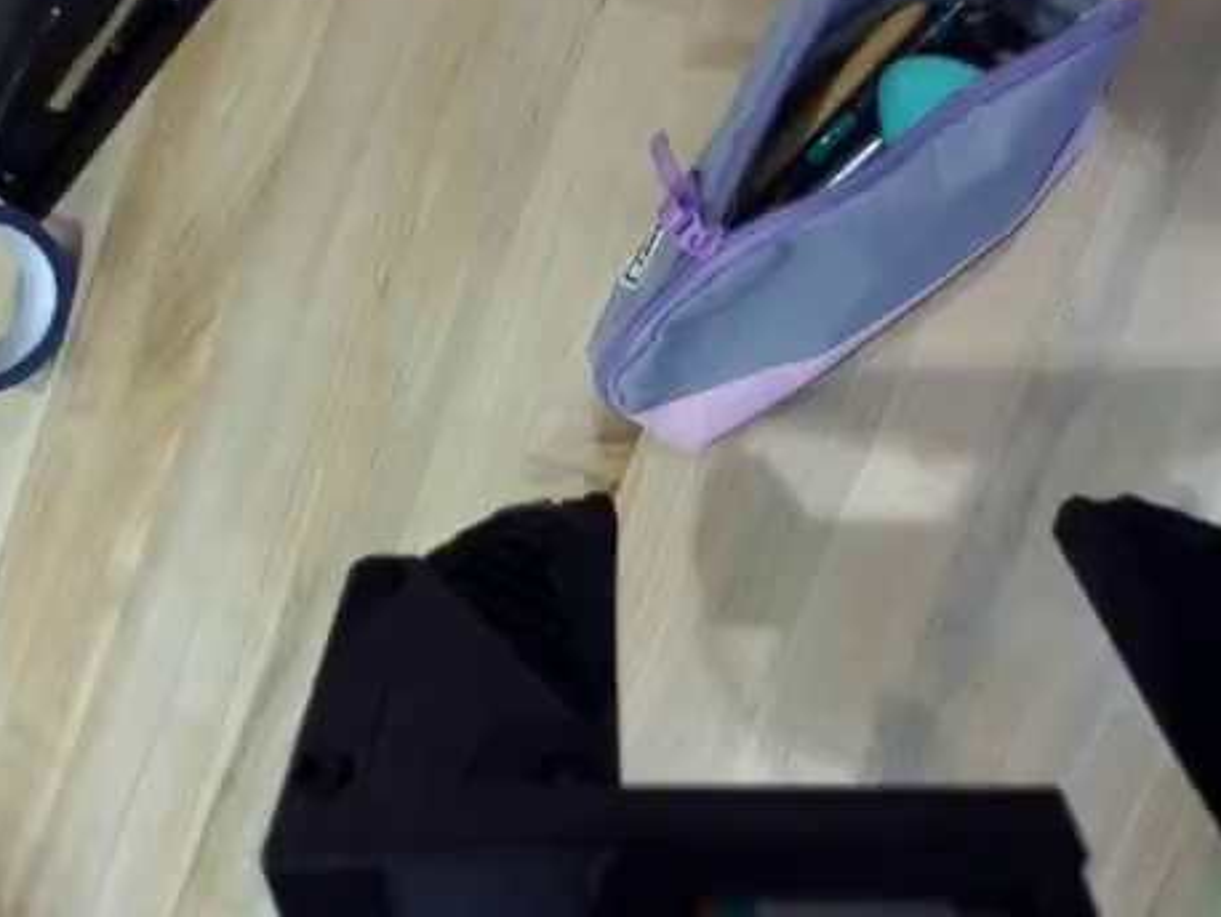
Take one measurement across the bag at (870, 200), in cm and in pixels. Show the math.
True span ~ 9.8 cm
Opposite edges: (741, 83), (952, 274)
Apparent span = sqrt((952 - 741)**2 + (274 - 83)**2) = 285 px
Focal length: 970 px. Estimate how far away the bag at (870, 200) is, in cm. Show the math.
Distance = focal length * true span / apparent span = 970 * 9.8 / 285 = 33.4 cm
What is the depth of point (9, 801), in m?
0.53
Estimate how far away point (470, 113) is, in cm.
45.2
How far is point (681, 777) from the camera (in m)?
0.41
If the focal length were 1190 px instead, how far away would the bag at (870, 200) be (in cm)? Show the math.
Distance = focal length * true span / apparent span = 1190 * 9.8 / 285 = 40.9 cm
